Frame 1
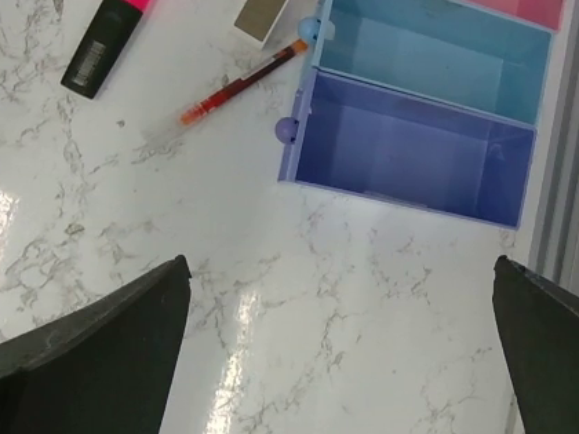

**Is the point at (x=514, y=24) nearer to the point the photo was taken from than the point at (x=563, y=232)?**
yes

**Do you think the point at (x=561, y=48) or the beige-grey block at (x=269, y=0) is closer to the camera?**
beige-grey block at (x=269, y=0)

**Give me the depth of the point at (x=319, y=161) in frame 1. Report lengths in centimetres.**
42

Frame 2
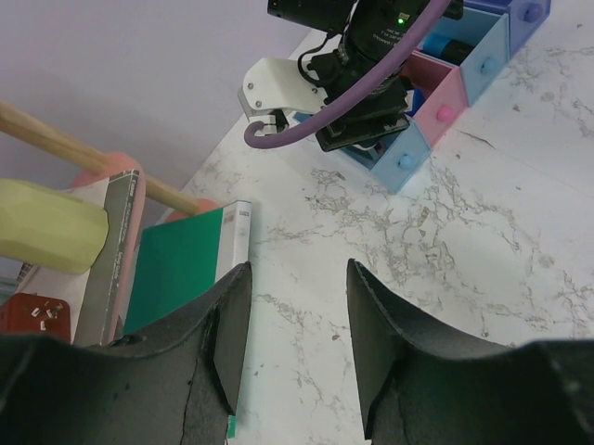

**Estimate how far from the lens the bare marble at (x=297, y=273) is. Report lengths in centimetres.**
51

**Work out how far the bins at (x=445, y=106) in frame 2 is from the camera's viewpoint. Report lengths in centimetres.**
43

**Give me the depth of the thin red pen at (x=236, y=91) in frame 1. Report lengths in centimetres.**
41

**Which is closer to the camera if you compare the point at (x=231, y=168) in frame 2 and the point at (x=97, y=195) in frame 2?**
point at (x=97, y=195) in frame 2

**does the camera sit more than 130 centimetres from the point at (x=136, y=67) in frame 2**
no

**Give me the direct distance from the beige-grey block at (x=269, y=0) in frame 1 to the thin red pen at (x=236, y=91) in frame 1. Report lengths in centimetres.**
7

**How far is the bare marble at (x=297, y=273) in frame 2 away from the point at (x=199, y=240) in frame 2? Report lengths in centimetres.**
17

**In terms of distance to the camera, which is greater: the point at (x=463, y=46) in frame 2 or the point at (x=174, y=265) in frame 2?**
point at (x=174, y=265) in frame 2

